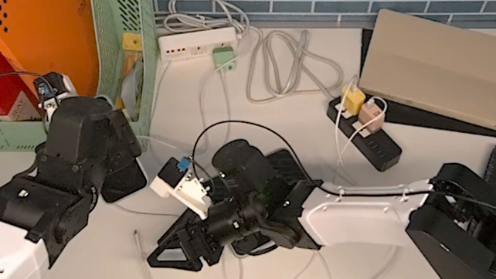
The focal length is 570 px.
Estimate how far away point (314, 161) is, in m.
1.026
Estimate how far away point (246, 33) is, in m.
1.193
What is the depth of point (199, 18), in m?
1.212
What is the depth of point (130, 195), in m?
0.807
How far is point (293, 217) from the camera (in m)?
0.685
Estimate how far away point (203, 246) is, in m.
0.763
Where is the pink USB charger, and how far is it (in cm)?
(372, 114), 100.0 cm
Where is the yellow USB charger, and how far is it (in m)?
(352, 99), 1.024 m
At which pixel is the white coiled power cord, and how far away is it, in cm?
(276, 60), 117.9 cm
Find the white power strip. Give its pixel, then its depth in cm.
(191, 45), 114.9 cm
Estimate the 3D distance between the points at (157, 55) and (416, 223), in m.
0.728
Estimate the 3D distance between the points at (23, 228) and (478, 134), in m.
0.849
